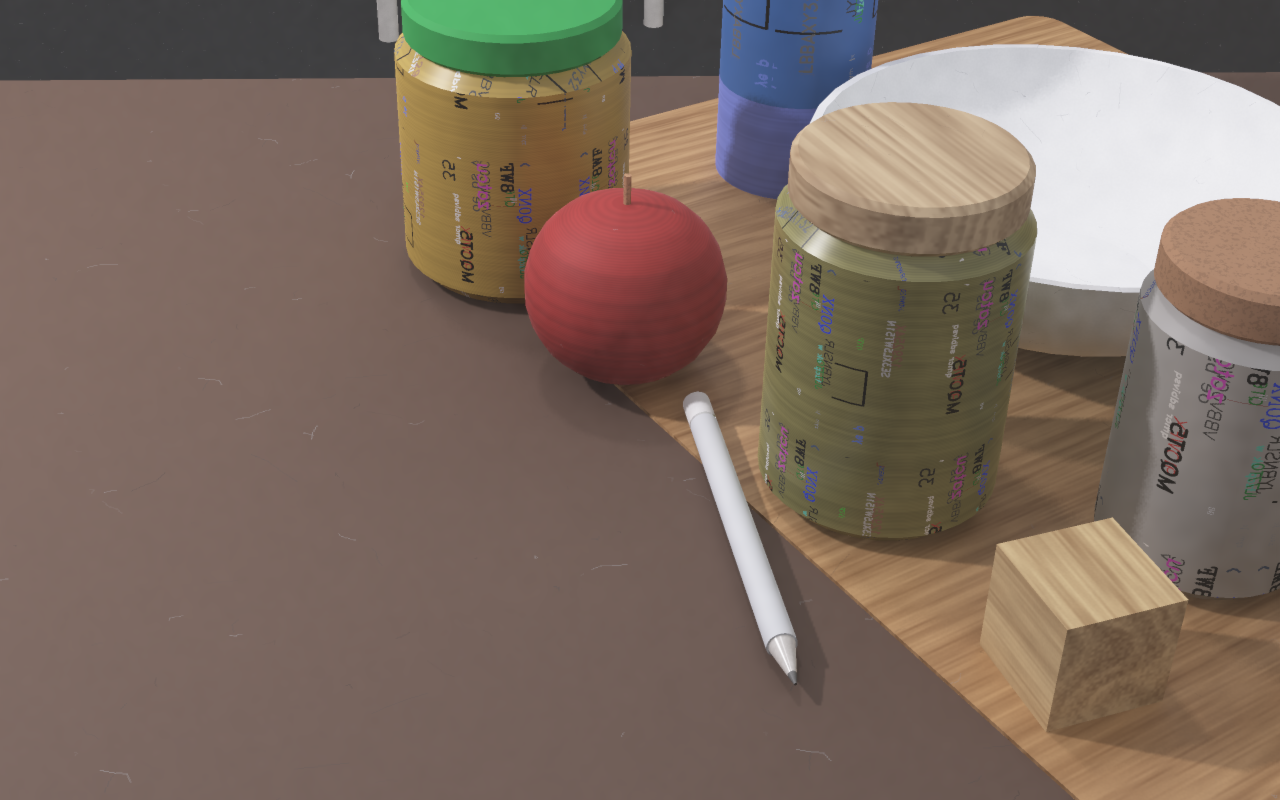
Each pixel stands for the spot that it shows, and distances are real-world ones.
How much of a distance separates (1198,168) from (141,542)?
1.363ft

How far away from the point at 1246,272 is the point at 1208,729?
0.122 m

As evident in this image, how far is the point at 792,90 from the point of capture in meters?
0.691

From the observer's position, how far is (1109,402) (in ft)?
1.985

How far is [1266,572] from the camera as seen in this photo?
0.511m

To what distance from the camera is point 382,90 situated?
79.6 cm

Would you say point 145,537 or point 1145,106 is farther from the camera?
point 1145,106

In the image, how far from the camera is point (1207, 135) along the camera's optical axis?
690mm

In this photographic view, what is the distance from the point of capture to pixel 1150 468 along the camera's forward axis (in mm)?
505

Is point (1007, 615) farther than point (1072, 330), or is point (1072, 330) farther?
point (1072, 330)

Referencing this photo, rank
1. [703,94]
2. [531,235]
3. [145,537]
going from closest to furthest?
[145,537], [531,235], [703,94]

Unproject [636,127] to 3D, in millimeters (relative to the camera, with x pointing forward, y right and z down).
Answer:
(768, -2, -116)

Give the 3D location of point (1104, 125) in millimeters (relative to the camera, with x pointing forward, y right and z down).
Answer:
(710, 183, -108)

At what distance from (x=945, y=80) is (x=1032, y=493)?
21.1cm

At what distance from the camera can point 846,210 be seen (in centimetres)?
48.2

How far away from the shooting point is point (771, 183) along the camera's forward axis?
71.5 cm

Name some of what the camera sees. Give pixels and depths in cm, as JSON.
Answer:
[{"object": "pen", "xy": [742, 534], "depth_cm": 52.9}]

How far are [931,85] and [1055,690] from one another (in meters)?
0.309
